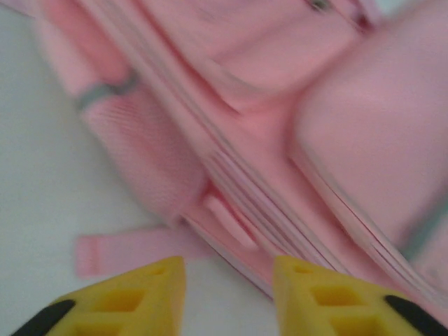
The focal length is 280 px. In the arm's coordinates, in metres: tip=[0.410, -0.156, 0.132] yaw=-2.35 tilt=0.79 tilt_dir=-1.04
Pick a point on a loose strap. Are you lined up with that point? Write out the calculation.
Loose strap: pixel (119, 250)
Going straight down, the gripper lands at: (191, 258)
Gap right in the image ~ -0.049 m
Gap up in the image ~ 0.005 m
Image right, in the arm's axes = (cos(yaw), sin(yaw)) = (cos(-2.35), sin(-2.35)) = (-0.703, -0.711)
Image up, in the arm's axes = (-sin(yaw), cos(yaw)) = (0.711, -0.703)
Move = gap right * image right + gap up * image up = -0.049 * (-0.703, -0.711) + 0.005 * (0.711, -0.703) = (0.038, 0.031) m
New position = tip + move = (0.410, -0.156) + (0.038, 0.031) = (0.448, -0.125) m
Length of the move = sqrt(0.038**2 + 0.031**2) = 0.049 m
Lined up (within 0.02 m)? 0.049 >= 0.02, so no
